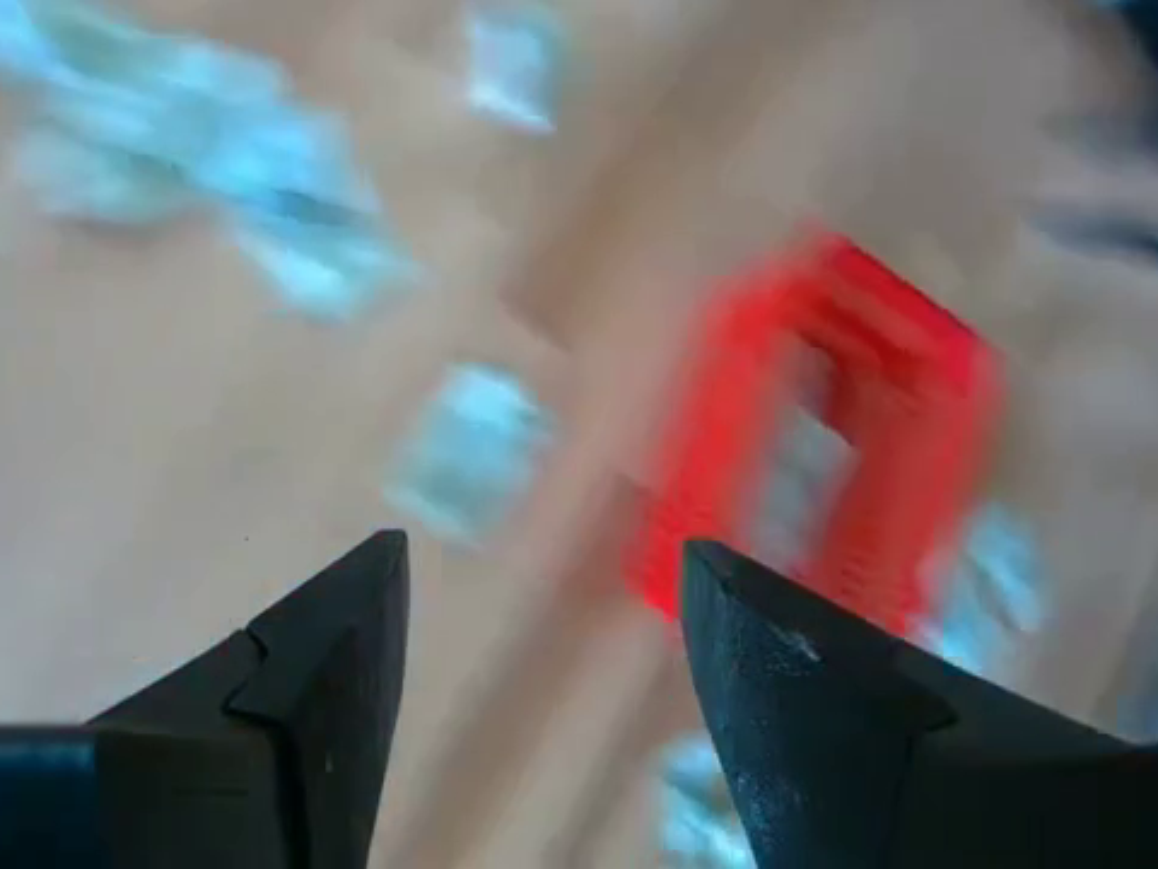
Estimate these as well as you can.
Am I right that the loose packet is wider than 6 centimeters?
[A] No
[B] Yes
[A]

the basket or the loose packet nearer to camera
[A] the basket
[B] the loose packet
[B]

